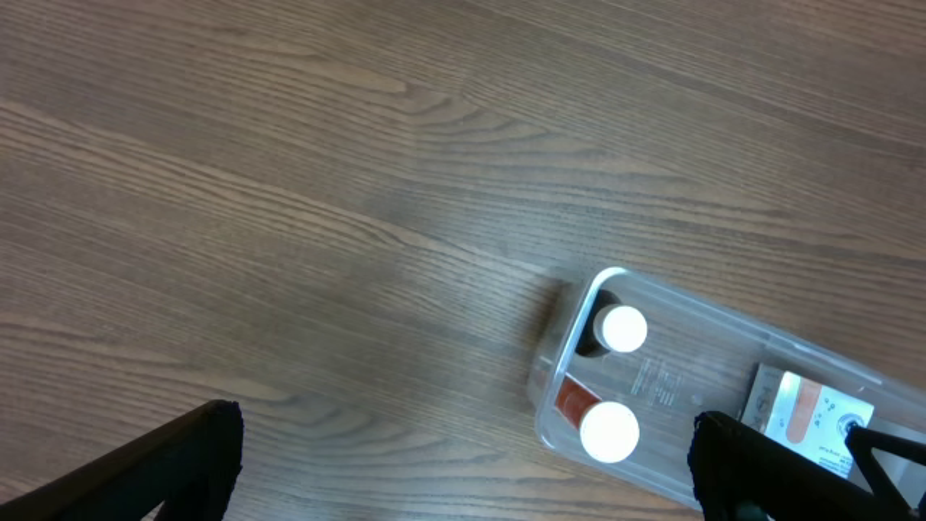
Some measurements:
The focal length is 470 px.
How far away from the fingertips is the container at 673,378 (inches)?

The distance separating the container at 673,378 from the fingertips is 15 inches.

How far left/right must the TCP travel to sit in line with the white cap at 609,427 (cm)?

The side offset from the fingertips to the white cap at 609,427 works out to 8 centimetres right.

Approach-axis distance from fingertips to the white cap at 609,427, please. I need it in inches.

The approach depth from the fingertips to the white cap at 609,427 is about 5 inches.

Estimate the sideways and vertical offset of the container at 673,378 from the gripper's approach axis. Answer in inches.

The sideways and vertical offset from the gripper's axis to the container at 673,378 is 7 inches right and 8 inches down.

